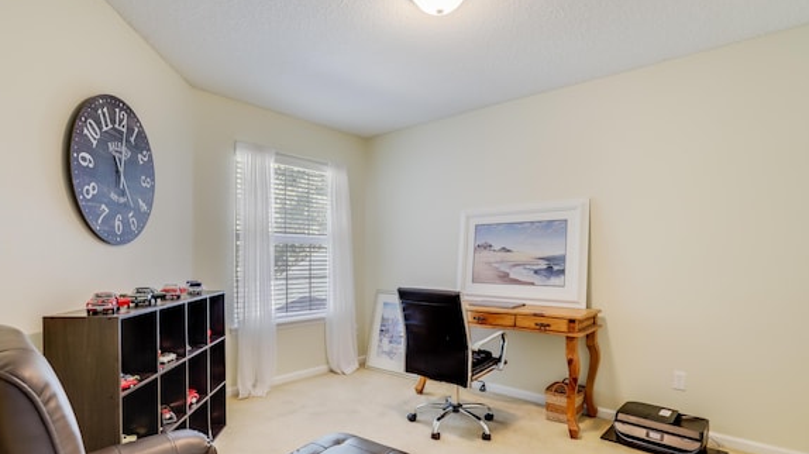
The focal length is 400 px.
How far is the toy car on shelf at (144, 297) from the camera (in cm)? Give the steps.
Edges: (123, 297), (164, 293)
Actual span ~ 20.7 cm
Span in pixels = sqrt((164 - 123)**2 + (297 - 293)**2) = 41 px
Distance = focal length * actual span / span in pixels = 400 * 20.7 / 41 = 202.0 cm
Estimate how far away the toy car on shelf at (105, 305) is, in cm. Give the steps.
Edges: (85, 305), (131, 303)
Actual span ~ 20.1 cm
Span in pixels = sqrt((131 - 85)**2 + (305 - 303)**2) = 46 px
Distance = focal length * actual span / span in pixels = 400 * 20.1 / 46 = 174.8 cm
